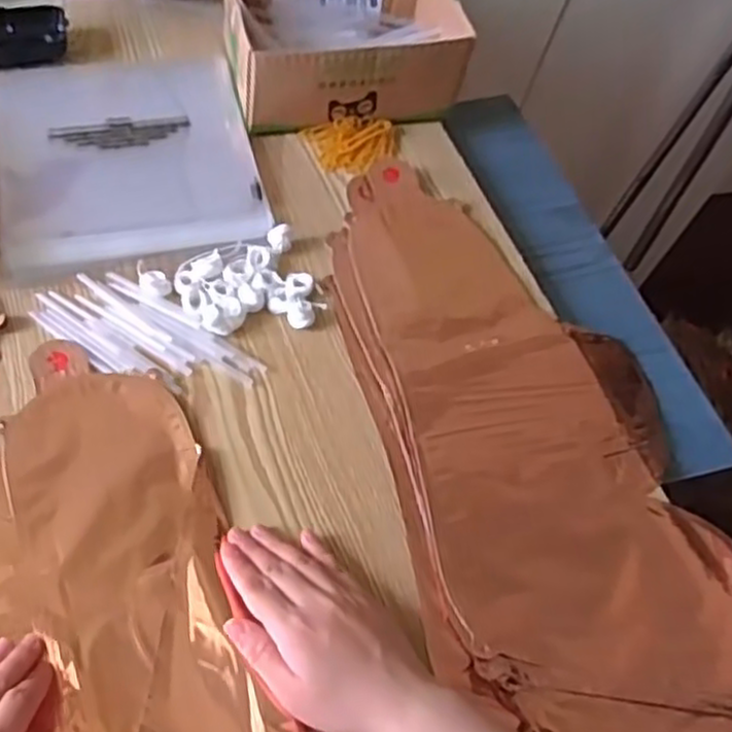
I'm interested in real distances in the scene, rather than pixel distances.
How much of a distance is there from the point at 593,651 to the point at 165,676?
25.5 centimetres

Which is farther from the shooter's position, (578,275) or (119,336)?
(578,275)

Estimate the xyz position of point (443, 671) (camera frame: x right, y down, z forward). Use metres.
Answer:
(0.044, 0.181, 0.438)

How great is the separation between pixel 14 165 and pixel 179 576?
0.37 meters

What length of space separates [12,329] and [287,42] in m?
0.35

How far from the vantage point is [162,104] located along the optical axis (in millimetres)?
669

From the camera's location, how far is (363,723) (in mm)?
374

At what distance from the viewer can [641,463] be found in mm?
560

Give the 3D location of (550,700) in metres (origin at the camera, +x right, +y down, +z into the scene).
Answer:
(0.103, 0.193, 0.435)

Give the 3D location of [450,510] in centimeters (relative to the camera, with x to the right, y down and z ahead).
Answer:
(5.2, 9.6, 49.9)

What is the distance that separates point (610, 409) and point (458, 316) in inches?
4.90

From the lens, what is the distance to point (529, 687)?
1.437 ft

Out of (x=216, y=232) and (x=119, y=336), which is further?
(x=216, y=232)

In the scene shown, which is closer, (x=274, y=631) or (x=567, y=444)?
(x=274, y=631)

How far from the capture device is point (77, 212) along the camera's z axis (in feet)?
1.92

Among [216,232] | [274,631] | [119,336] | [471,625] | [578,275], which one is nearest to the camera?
[274,631]

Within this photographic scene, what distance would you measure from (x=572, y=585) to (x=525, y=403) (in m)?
0.13

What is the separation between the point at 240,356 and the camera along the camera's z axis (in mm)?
539

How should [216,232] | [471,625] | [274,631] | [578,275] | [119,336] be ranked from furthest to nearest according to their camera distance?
[578,275], [216,232], [119,336], [471,625], [274,631]

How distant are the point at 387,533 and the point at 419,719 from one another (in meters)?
0.13

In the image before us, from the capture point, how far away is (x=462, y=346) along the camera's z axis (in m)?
0.58

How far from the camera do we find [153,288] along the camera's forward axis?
54.9 centimetres

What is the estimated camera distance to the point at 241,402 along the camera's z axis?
519 mm
